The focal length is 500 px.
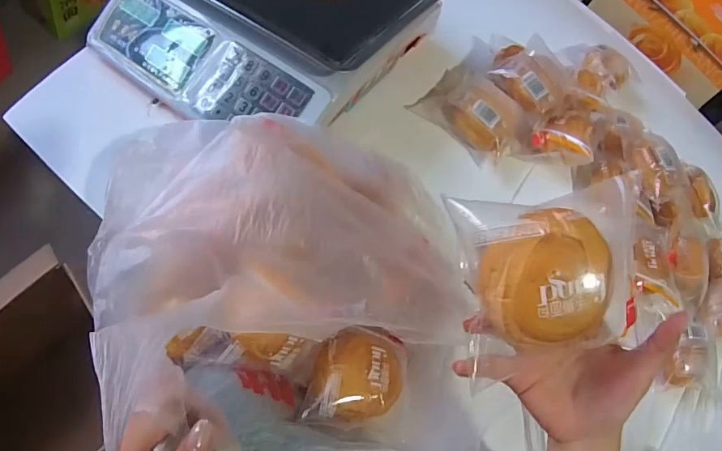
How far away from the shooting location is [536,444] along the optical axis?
337 mm

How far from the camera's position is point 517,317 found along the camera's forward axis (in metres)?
0.241

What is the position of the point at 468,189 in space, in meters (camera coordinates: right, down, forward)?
(0.121, -0.042, 0.556)

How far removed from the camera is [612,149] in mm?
617

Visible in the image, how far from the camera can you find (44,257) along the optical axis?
2.180 ft

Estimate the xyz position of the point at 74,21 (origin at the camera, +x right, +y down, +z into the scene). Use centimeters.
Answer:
(-77.2, -55.3, 109.3)

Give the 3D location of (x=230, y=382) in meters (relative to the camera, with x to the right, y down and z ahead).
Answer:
(-0.100, 0.116, 0.353)

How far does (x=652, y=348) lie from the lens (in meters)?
0.259

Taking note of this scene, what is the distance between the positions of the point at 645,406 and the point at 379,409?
346 millimetres

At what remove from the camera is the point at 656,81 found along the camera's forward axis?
87.4 centimetres

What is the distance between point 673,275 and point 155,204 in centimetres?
59.3

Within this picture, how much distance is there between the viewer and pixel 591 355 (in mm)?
286

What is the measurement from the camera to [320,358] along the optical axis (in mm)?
408

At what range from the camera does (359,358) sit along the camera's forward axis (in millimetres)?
405

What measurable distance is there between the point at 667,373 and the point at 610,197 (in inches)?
9.38
